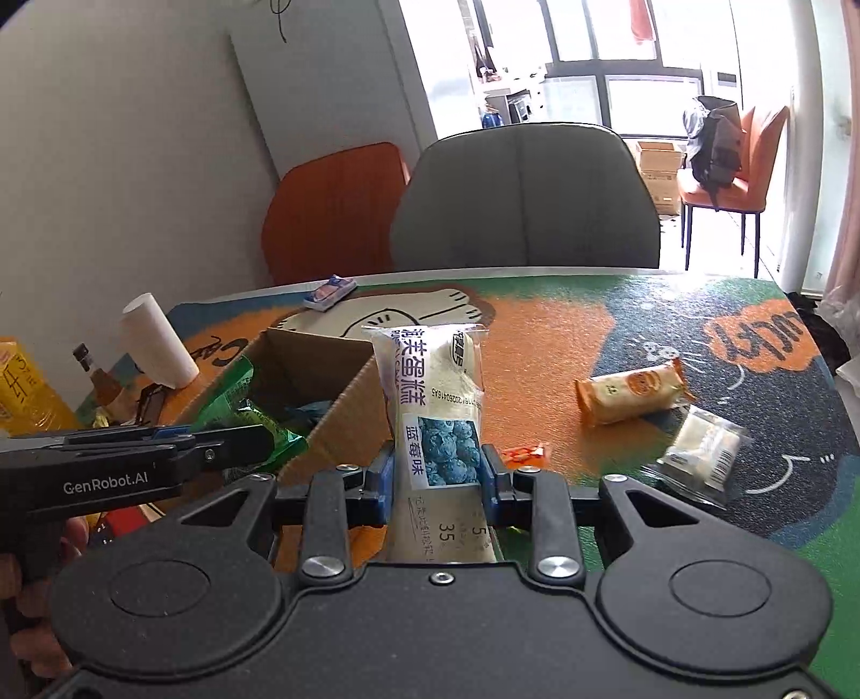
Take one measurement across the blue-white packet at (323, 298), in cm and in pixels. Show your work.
Physical size ≈ 7.7 cm
Edges: (310, 309), (349, 278)
Size in the image = √((349 − 310)² + (309 − 278)²) = 50 px
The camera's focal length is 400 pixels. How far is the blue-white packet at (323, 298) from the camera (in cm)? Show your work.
Distance from the camera = focal length × physical size ÷ size in the image = 400 × 7.7 ÷ 50 = 61.6 cm
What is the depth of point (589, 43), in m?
2.11
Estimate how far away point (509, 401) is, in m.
0.36
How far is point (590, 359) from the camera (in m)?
0.38
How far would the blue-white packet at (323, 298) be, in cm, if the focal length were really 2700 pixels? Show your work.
Distance from the camera = focal length × physical size ÷ size in the image = 2700 × 7.7 ÷ 50 = 415.8 cm
